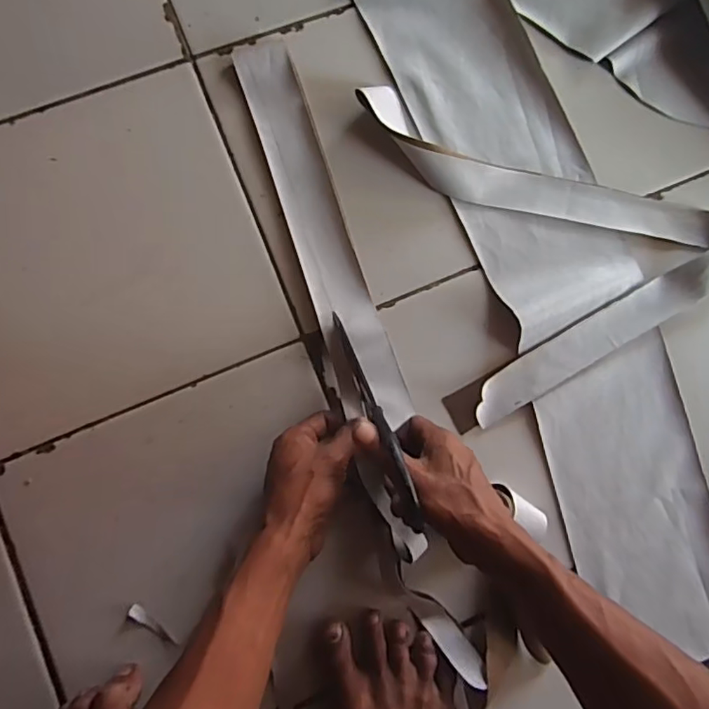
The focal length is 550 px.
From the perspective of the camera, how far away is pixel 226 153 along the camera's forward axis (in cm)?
53.7

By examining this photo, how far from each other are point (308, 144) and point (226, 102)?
90 millimetres

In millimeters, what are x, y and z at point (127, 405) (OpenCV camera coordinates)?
(-206, 41, 547)

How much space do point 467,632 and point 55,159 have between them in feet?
1.92

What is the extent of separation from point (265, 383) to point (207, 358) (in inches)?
2.36

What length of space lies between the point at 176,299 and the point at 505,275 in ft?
1.04

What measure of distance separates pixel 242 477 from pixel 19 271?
279 mm

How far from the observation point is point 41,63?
20.75 inches

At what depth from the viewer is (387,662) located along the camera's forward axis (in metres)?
0.52

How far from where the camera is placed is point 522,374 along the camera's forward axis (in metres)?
0.53

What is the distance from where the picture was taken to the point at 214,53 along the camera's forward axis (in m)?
0.54

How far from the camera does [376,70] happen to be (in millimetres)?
529

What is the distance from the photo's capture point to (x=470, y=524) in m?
0.41

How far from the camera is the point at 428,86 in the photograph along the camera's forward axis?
20.95 inches

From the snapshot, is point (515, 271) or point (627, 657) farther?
point (515, 271)

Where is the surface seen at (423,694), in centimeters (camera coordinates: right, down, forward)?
(6.5, 28.9, 52.0)

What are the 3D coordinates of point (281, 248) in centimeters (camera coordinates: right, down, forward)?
(-6.8, -10.6, 53.6)

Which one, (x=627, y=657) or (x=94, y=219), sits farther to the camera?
(x=94, y=219)

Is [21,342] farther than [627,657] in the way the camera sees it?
Yes

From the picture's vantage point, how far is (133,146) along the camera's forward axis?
541 mm

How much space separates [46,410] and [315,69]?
0.41m
